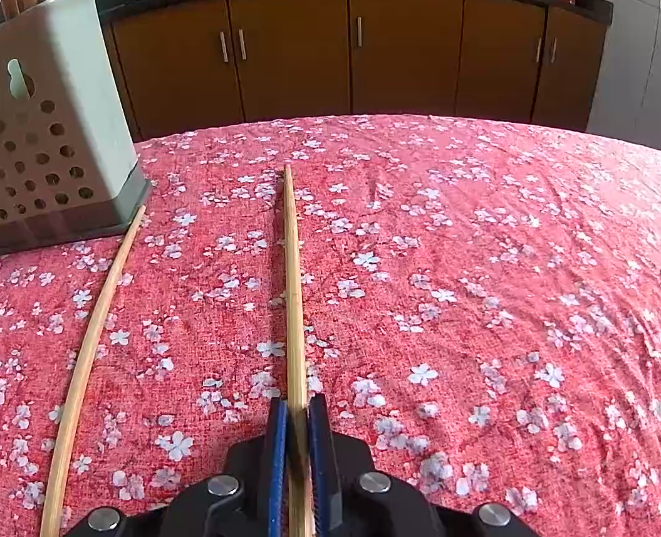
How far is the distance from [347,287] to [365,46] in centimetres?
123.5

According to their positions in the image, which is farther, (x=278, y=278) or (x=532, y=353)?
(x=278, y=278)

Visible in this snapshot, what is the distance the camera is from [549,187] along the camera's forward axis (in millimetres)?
242

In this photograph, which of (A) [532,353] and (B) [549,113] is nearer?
(A) [532,353]

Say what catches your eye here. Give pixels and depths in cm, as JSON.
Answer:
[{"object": "beige perforated utensil holder", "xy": [29, 151], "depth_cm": 15.5}]

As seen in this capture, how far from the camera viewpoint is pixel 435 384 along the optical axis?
0.432 feet

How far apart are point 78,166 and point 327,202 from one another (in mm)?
140

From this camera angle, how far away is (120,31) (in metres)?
0.916

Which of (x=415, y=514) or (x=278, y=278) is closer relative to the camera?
(x=415, y=514)

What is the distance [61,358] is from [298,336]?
107 mm

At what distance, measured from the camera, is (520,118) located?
139.7 centimetres

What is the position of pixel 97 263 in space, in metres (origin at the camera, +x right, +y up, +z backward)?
(-0.126, 0.006, -0.183)

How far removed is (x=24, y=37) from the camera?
0.110 metres

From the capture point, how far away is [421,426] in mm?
119

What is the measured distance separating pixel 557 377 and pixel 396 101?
1.345 meters

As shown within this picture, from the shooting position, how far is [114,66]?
0.992m

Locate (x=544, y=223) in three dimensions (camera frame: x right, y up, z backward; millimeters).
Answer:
(129, 30, -208)

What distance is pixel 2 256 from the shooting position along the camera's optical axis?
196 millimetres
